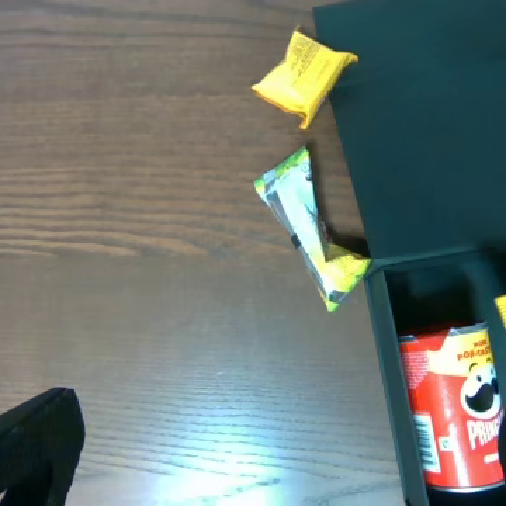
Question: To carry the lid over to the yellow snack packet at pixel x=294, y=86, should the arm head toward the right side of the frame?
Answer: no

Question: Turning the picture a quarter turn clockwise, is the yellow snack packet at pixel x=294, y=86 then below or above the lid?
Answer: above

